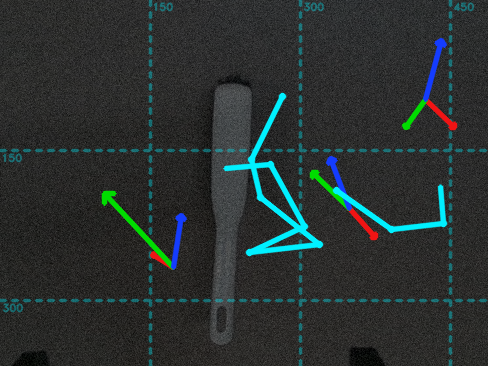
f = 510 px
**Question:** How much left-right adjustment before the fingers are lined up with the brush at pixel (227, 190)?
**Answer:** Right by 7 millimetres.

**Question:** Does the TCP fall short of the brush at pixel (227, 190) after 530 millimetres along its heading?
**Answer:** No.

